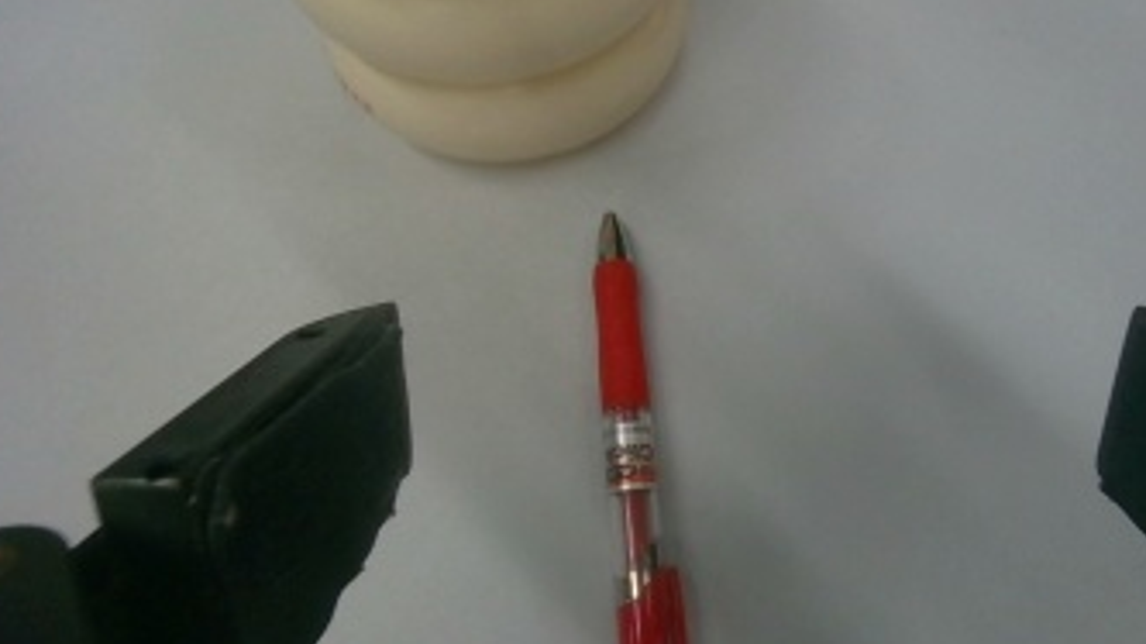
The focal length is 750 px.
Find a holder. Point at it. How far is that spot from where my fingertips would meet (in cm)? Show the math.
Where the fingertips would meet: pixel (736, 339), depth ≈ 11.2 cm
Holder: pixel (480, 1), depth ≈ 15.7 cm
Ahead = object depth − fingertip depth = 15.7 − 11.2 = 4.5 cm
Right of the fingertips ≈ -5.0 cm
Down from the fingertips ≈ -6.8 cm
Distance = √(ahead² + right² + down²) = √(4.5² + (-5.0)² + (-6.8)²) = 9.6 cm
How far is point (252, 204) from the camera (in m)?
0.207
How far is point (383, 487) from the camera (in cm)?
8.2
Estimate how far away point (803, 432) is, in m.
0.183
